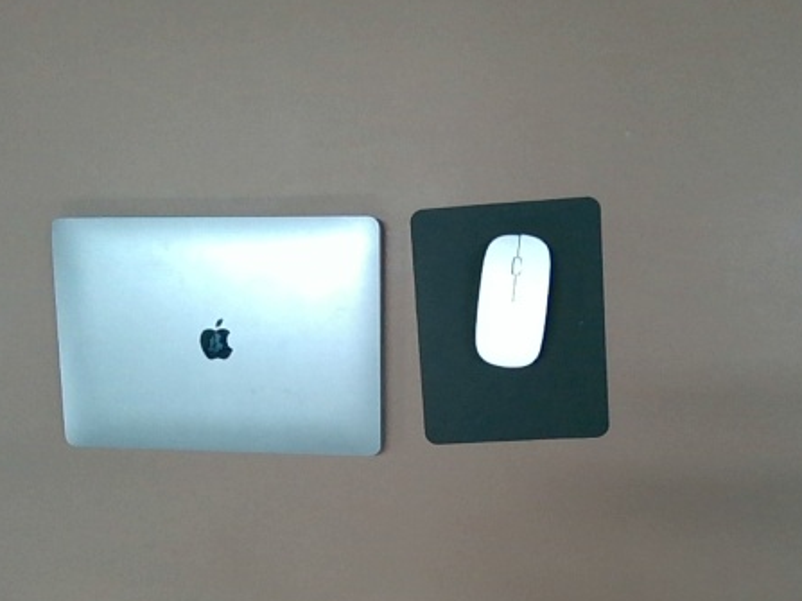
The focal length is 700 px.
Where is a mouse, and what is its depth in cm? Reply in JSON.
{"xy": [508, 298], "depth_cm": 59.0}
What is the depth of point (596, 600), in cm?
63.9
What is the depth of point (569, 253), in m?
0.60
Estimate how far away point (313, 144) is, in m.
0.60
